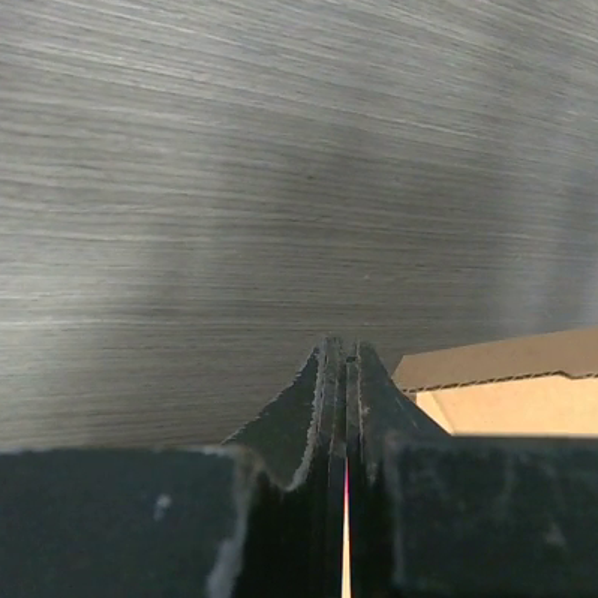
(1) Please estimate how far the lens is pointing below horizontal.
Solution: 61°
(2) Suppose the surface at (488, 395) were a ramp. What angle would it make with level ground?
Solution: 43°
